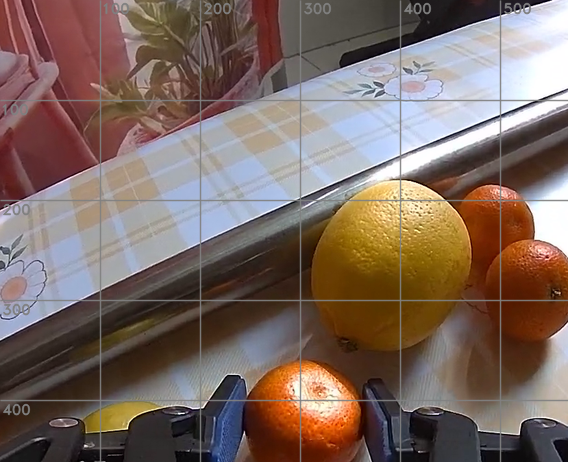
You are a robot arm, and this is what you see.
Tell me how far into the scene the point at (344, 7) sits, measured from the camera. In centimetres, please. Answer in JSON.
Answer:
{"estimate_cm": 133.5}
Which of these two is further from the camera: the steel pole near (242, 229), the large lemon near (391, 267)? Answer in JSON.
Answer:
{"estimate": "steel pole"}
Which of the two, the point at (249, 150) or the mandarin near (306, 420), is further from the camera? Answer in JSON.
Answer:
{"estimate": "point at (249, 150)"}
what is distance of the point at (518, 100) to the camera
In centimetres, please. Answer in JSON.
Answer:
{"estimate_cm": 30.0}
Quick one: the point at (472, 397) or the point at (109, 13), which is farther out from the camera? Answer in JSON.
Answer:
{"estimate": "point at (109, 13)"}
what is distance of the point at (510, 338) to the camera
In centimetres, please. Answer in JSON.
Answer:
{"estimate_cm": 18.4}
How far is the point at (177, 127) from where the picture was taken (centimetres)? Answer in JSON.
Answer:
{"estimate_cm": 76.2}
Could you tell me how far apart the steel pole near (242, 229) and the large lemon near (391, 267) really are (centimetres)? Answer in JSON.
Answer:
{"estimate_cm": 6.8}
